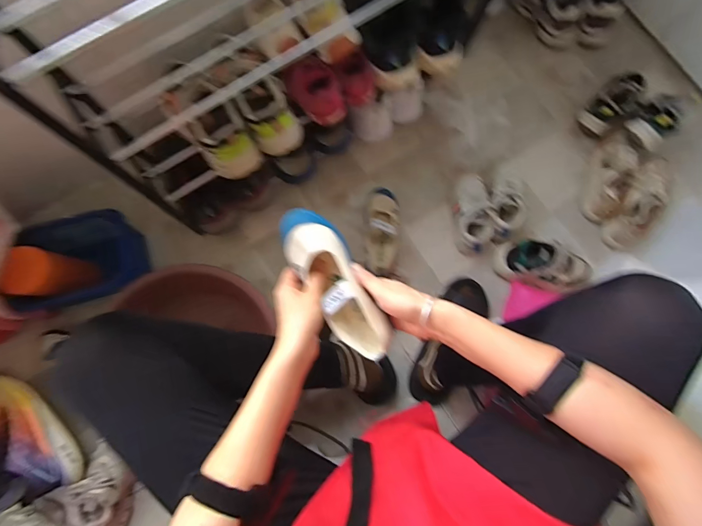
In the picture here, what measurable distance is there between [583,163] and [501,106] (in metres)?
0.223

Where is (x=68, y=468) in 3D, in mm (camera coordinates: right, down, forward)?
(-494, 360, 657)

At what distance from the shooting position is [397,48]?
0.613 metres

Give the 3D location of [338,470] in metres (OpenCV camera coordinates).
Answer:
(-0.017, 0.278, 0.503)

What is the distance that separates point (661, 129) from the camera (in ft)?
2.410

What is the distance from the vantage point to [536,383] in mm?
360

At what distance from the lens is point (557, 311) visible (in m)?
0.450

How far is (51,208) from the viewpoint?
2.757ft

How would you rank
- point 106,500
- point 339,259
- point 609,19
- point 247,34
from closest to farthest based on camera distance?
point 339,259
point 247,34
point 106,500
point 609,19

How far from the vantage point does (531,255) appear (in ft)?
2.526

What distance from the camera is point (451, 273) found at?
0.813 m

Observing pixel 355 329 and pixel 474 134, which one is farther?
pixel 474 134

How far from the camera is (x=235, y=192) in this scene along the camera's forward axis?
754mm

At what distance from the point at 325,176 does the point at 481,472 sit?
626 mm

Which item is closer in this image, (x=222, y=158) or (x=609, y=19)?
(x=222, y=158)

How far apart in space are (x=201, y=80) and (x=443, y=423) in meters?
0.760

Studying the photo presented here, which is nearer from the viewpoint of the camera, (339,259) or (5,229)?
(339,259)

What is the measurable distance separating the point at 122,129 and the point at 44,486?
25.00 inches

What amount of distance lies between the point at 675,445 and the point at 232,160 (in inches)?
25.00

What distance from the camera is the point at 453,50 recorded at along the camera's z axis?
65.3 cm

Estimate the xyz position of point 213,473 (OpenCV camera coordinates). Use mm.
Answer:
(-120, 184, 328)

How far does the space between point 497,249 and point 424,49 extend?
16.22 inches

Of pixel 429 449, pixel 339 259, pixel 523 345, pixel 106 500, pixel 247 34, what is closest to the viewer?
pixel 523 345
